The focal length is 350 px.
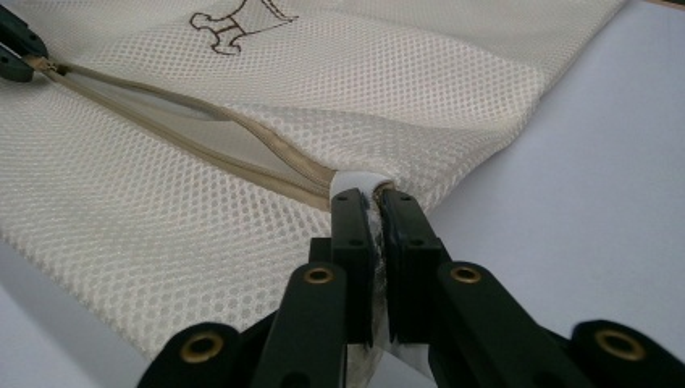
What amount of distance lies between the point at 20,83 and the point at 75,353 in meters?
0.194

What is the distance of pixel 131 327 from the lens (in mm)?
102

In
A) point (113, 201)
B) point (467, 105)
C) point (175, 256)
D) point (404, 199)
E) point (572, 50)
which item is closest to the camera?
point (404, 199)

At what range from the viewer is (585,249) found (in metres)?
0.166

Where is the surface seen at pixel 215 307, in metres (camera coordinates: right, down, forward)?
(-0.039, 0.036, 0.109)

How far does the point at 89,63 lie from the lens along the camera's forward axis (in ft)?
0.764

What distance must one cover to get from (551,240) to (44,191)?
0.814 ft

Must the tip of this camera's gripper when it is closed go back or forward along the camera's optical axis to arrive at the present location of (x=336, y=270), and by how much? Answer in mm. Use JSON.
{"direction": "back", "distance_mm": 41}

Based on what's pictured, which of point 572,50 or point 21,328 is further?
point 572,50

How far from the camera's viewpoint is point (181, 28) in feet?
0.796

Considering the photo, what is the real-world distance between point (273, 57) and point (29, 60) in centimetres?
15.6

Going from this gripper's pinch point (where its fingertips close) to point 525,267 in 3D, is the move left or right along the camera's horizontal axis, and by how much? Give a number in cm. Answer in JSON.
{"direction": "right", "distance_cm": 7.5}

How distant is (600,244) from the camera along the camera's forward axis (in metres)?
0.168

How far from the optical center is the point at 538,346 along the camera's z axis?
1.99 inches

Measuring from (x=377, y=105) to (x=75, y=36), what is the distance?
0.234m

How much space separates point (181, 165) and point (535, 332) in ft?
0.569

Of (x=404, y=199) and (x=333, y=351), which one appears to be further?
(x=404, y=199)

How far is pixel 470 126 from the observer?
207mm

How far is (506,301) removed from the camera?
6.1 centimetres

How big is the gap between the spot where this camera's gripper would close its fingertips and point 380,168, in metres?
0.035

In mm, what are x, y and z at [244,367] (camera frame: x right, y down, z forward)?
(-16, 28, 56)

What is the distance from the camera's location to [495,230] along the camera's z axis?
17.2cm

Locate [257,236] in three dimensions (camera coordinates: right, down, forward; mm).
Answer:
(-36, 18, 149)

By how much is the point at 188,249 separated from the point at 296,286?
9.4cm

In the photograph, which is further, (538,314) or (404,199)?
(538,314)

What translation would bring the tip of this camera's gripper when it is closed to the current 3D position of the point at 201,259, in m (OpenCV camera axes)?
(-0.064, 0.019, 0.024)

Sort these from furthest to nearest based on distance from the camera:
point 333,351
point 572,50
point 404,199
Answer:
point 572,50 > point 404,199 > point 333,351
